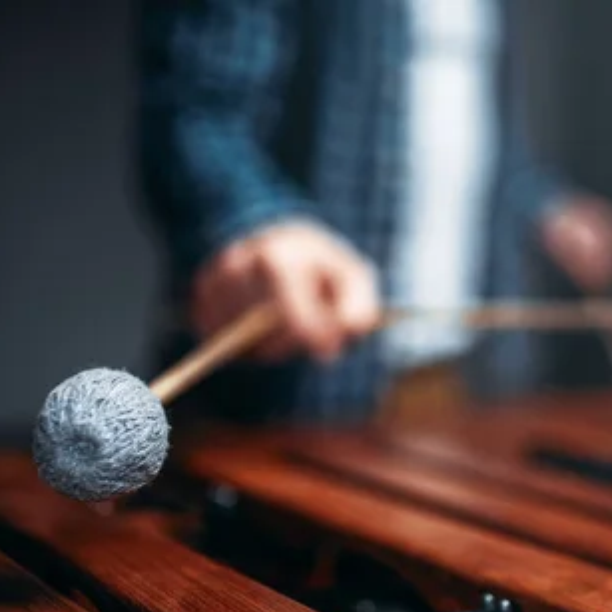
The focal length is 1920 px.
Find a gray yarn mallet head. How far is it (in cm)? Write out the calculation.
Position in the image: (100, 435)
Edges: (38, 469), (162, 405)
Span in the image = sqrt((162 - 38)**2 + (469 - 405)**2) = 140 px
Real span ~ 4.3 cm
Distance = focal length * real span / span in the image = 1920 * 4.3 / 140 = 59.0 cm
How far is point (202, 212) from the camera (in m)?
0.85
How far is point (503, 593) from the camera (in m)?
0.61
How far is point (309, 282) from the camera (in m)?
0.78
